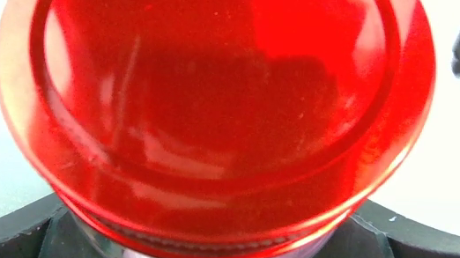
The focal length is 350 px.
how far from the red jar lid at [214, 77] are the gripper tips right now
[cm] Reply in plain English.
The red jar lid at [214, 77] sits 10.1 cm from the gripper's fingertips.
